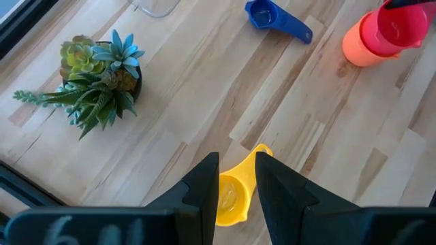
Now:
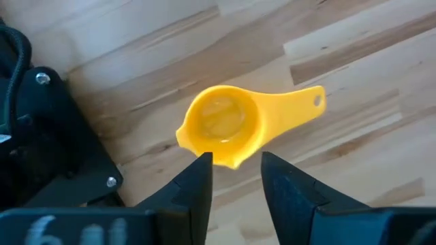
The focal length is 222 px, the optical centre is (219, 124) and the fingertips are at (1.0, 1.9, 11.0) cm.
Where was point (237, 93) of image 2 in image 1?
[222, 177]
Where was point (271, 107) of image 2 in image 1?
[241, 172]
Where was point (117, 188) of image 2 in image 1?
out of view
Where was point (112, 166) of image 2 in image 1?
out of view
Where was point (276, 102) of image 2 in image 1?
[242, 168]
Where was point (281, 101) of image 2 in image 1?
[244, 166]
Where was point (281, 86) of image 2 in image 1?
[242, 156]
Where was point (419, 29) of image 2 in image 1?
[291, 82]
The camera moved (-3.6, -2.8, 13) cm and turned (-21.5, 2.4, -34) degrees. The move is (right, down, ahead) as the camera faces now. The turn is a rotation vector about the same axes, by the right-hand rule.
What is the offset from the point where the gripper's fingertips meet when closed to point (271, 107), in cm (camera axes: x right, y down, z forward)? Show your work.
In image 1: (241, 172)
Lens distortion: small
Without the rotation = (241, 172) rotated by (21.5, -2.4, 34) degrees = (226, 94)
Shift in x = 226 - 271 = -45 px
Pixels from centre = 226 - 219 = 7 px
Depth = (focal length × move right - pixels from centre × move ahead) / shift = (222 × (-3.6) - 7 × 13) / (-45) = (-799.2 - 91) / (-45) = -890.2 / (-45) = 19.8 cm
Right of the camera = (x - centre x) × depth / focal length = (271 - 219) × 19.8 / 222 = 4.6 cm
Down from the camera = (y - centre y) × depth / focal length = (107 - 124) × 19.8 / 222 = -1.5 cm
From the fingertips = (right, down, depth) - fingertips = (4.6, -1.5, 19.8) - (1.0, 1.9, 11.0) = (3.6, -3.4, 8.8) cm
Between the fingers? no
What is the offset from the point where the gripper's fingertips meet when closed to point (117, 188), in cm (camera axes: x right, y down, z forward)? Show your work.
In image 1: out of view, so can't triangulate
Depth ≈ 21.2 cm
Right of the camera = (x - centre x) × depth / focal length = (117 - 219) × 21.2 / 222 = -9.7 cm
Down from the camera = (y - centre y) × depth / focal length = (188 - 124) × 21.2 / 222 = 6.1 cm
From the fingertips = (right, down, depth) - fingertips = (-9.7, 6.1, 21.2) - (1.0, 1.9, 11.0) = (-10.7, 4.2, 10.2) cm
Between the fingers? no
